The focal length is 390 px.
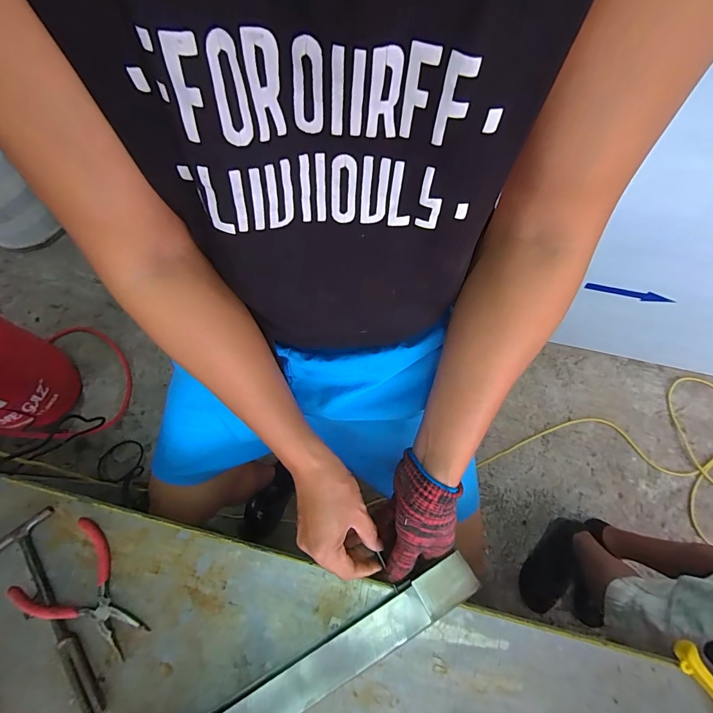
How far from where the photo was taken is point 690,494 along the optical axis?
115.6 cm

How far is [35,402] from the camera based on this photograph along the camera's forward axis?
1.09 meters

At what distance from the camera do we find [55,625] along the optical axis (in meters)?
0.39

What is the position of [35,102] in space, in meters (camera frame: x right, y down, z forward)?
(-0.166, -0.131, 0.200)

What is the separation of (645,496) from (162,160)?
4.698 feet

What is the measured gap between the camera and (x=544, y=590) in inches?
40.93

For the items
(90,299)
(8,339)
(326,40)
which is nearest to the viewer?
(326,40)

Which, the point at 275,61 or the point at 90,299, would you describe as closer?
the point at 275,61

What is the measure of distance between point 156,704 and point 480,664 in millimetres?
343

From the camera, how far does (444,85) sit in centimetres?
20.5

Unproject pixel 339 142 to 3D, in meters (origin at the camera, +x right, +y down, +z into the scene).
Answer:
(-0.011, -0.128, 0.237)

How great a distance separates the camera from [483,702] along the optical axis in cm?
37.8

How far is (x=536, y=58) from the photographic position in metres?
0.19

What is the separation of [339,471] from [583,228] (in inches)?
11.74

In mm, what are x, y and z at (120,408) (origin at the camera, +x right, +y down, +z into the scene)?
(-788, 173, 1247)

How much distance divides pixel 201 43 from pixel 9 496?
557mm

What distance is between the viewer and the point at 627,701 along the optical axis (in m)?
0.38

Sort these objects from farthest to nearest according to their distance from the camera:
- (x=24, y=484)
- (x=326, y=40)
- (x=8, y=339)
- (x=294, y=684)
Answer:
1. (x=8, y=339)
2. (x=24, y=484)
3. (x=294, y=684)
4. (x=326, y=40)

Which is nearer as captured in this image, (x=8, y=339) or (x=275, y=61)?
(x=275, y=61)

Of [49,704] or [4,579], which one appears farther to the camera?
[4,579]

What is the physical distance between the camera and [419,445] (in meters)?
0.40

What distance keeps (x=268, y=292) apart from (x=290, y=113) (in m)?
0.15

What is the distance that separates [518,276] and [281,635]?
436 millimetres
